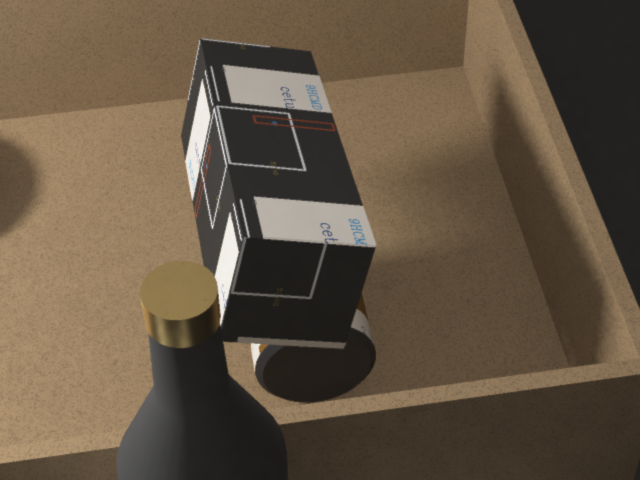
> please estimate depth for the box @ 274,197
A. 39.2 cm
B. 261.1 cm
C. 138.8 cm
D. 73.8 cm
D
> How much further away from here is pixel 39,269 than pixel 102,449?
A. 4.9 cm
B. 10.8 cm
C. 23.8 cm
C
> how far apart the box @ 274,197 and pixel 371,425
A. 7.4 cm
B. 23.5 cm
C. 4.1 cm
D. 13.2 cm
D
> Could you work out the distance between pixel 273,303 and pixel 168,248?
A. 22.7 cm
B. 48.6 cm
A
